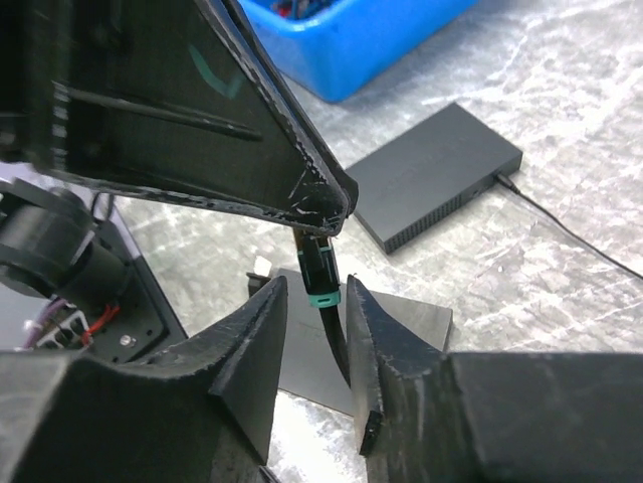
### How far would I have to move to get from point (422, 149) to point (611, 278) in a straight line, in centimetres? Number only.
20

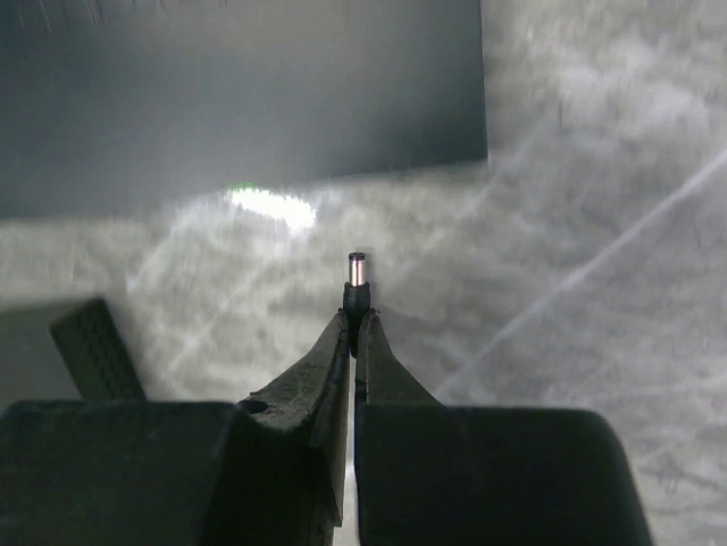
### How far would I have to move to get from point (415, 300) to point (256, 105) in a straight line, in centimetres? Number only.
8

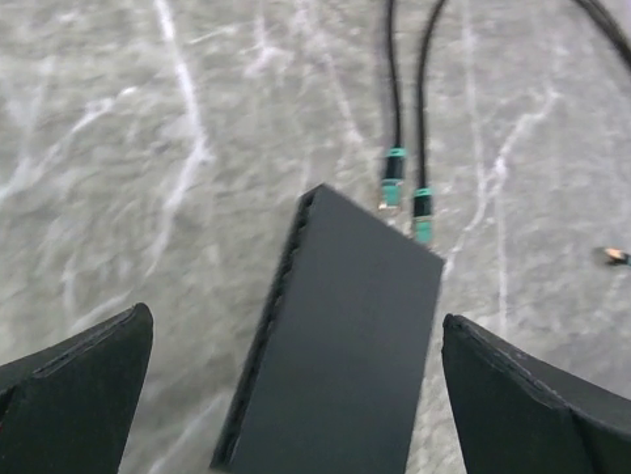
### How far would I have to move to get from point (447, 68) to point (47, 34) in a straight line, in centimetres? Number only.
30

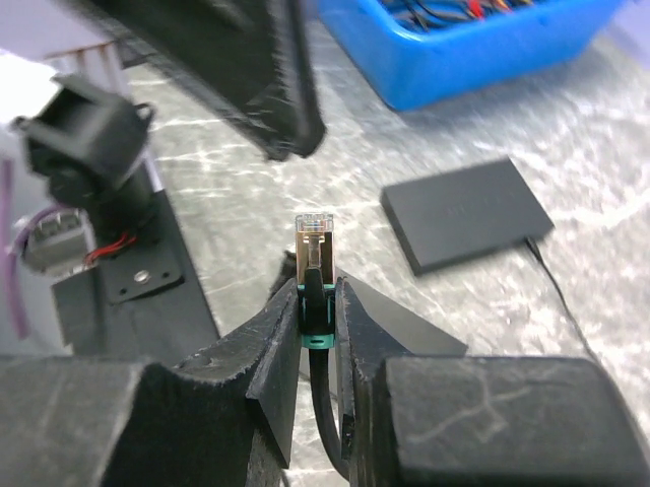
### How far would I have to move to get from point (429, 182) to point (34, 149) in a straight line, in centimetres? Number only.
35

